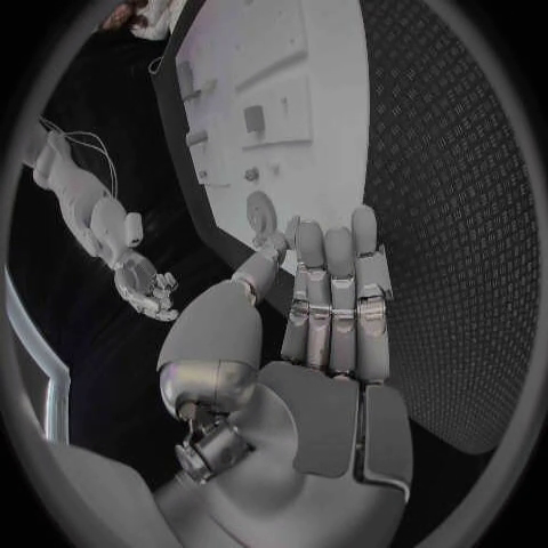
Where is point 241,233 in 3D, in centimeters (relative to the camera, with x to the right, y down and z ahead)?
(-7.8, -7.3, 34.2)

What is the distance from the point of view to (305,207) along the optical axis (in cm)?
17.6

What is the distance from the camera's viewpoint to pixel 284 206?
7.85 inches

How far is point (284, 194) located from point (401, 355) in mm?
234

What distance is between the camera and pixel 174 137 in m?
0.395

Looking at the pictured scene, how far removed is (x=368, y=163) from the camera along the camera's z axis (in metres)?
0.104

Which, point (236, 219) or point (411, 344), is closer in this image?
point (411, 344)

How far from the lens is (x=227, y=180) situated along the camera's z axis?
26.2 centimetres

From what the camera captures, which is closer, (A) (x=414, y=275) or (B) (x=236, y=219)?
(A) (x=414, y=275)

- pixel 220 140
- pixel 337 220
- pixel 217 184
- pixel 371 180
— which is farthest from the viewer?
pixel 217 184

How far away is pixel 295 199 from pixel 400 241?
121mm

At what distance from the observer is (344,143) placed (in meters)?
0.108

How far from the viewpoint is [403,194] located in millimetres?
93

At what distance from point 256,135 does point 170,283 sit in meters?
0.279

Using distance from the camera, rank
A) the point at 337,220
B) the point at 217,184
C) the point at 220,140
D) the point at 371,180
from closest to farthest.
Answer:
the point at 371,180 < the point at 337,220 < the point at 220,140 < the point at 217,184

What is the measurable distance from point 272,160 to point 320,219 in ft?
0.270

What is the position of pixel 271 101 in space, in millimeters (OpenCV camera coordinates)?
(-5, -142, 123)

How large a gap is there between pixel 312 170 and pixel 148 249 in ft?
4.655

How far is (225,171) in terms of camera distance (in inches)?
9.89

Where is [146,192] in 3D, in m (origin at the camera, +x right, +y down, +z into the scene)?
(-0.933, -0.474, 0.842)

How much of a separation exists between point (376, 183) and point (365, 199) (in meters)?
0.016

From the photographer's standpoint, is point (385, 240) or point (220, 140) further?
point (220, 140)

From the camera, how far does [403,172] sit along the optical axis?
8.5cm
